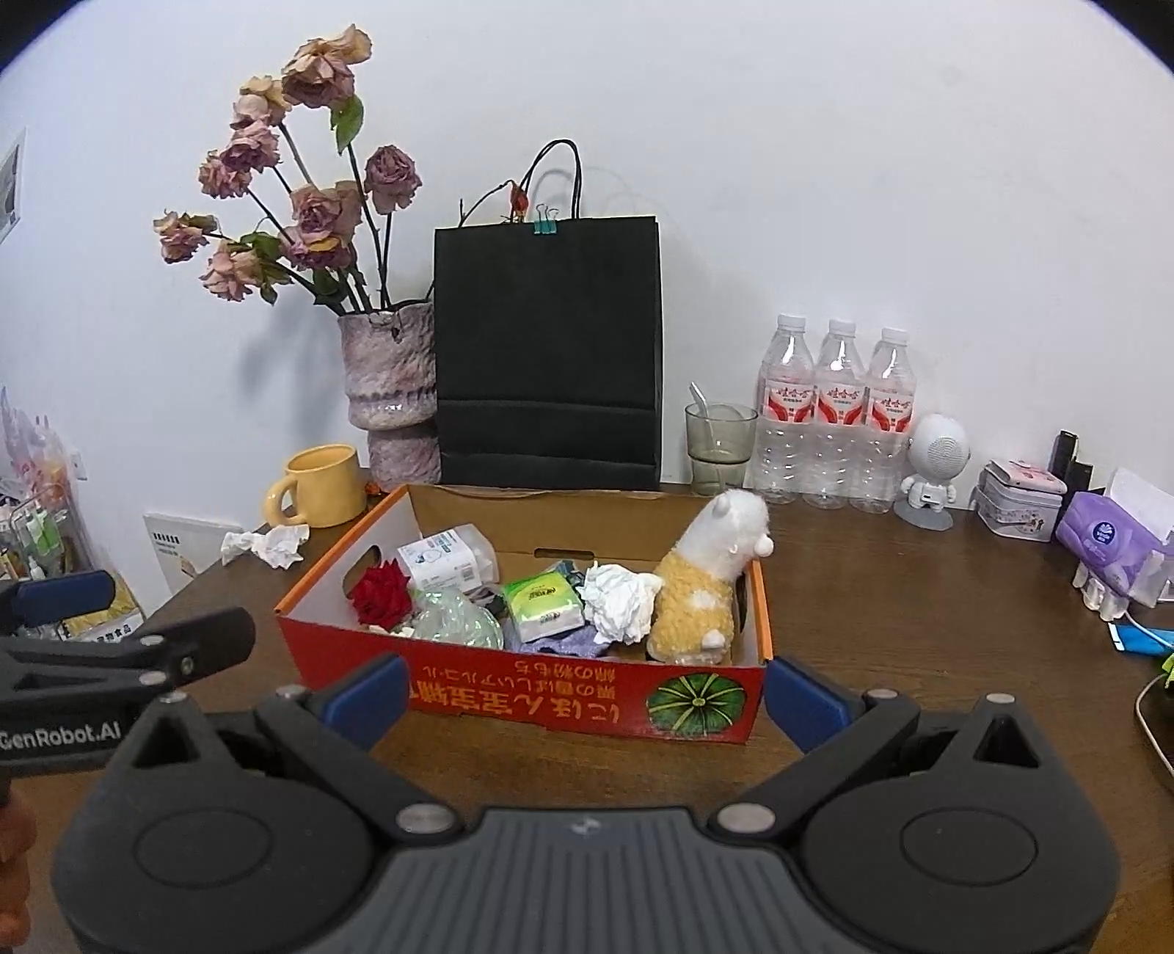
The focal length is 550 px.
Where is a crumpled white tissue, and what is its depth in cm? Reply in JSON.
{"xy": [265, 547], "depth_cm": 54.8}
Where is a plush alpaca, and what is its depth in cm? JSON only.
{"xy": [704, 587], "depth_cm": 38.3}
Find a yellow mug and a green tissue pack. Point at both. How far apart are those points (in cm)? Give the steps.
Yellow mug: pixel (316, 486), depth: about 59.2 cm
Green tissue pack: pixel (543, 605), depth: about 39.5 cm
Difference in the image plane: about 31.0 cm
Depth difference = 59.2 - 39.5 = 19.7 cm
Distance = sqrt(difference in the image plane^2 + depth difference^2) = sqrt(31.0^2 + 19.7^2) = 36.7 cm
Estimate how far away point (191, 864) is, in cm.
3.8
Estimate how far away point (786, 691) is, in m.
0.12
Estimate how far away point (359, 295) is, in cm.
56.3
